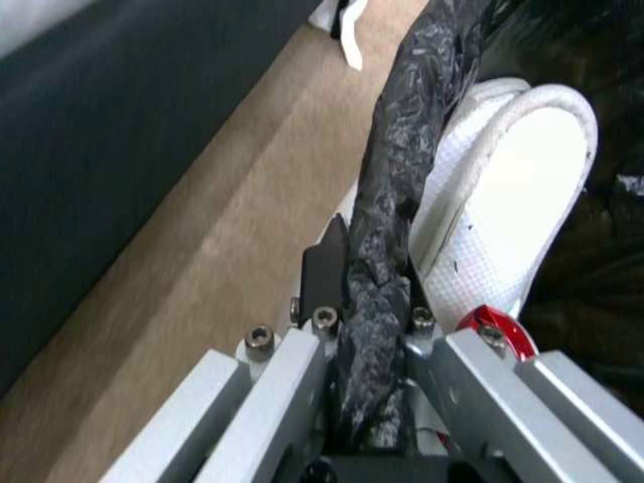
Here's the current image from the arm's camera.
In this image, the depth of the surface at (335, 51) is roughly 77.3 cm.
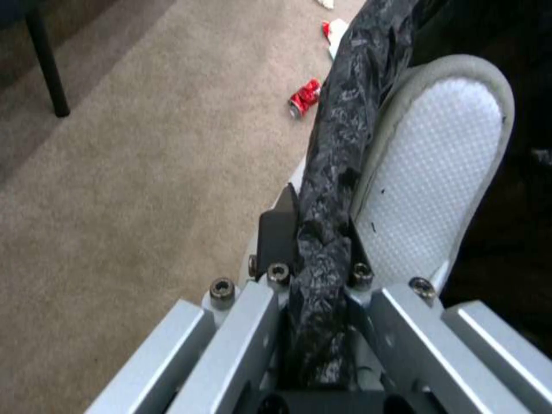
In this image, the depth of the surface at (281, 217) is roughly 12.0 cm.
